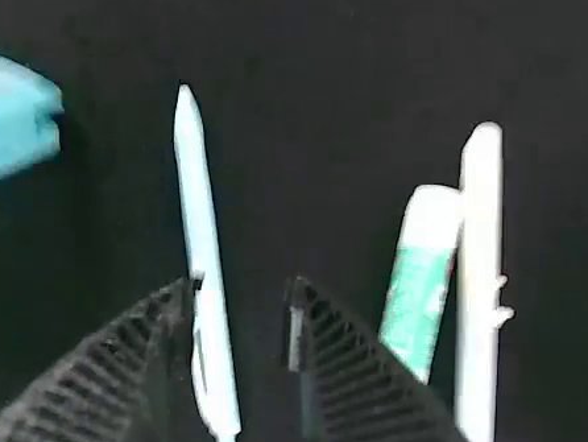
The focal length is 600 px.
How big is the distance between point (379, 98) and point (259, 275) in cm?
9.2

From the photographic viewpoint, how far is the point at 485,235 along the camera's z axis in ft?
0.84

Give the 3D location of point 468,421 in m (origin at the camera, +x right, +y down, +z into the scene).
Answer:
(0.069, 0.080, 0.247)

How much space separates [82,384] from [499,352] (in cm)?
19.8

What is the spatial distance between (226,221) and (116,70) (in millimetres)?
79

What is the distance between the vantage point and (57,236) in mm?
233

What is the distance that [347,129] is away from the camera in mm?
258

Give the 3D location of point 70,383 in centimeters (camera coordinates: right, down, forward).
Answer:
(-3.7, 2.7, 9.8)

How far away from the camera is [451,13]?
0.27 metres

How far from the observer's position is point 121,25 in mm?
249

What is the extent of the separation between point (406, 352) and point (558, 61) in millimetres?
147

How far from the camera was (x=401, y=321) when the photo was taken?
0.796ft

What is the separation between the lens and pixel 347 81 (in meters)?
0.26

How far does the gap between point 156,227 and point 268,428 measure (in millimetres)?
91

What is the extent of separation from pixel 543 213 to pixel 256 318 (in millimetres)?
130

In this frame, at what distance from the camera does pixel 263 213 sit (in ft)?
0.81

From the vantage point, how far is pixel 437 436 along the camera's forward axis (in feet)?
0.30

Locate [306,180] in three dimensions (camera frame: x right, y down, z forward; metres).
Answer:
(0.005, -0.017, 0.252)
